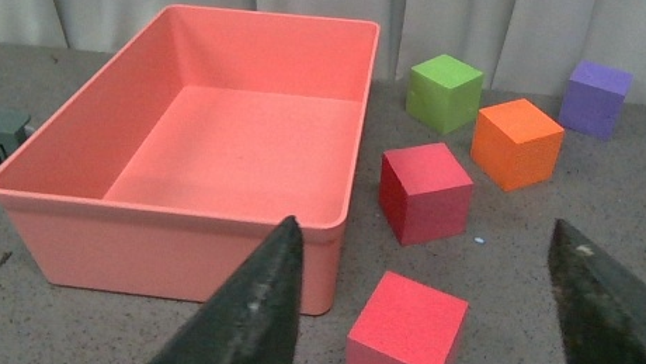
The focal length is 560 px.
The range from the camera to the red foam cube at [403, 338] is 0.338 meters.
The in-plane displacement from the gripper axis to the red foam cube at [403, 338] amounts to 0.012 meters right and 0.208 meters down.
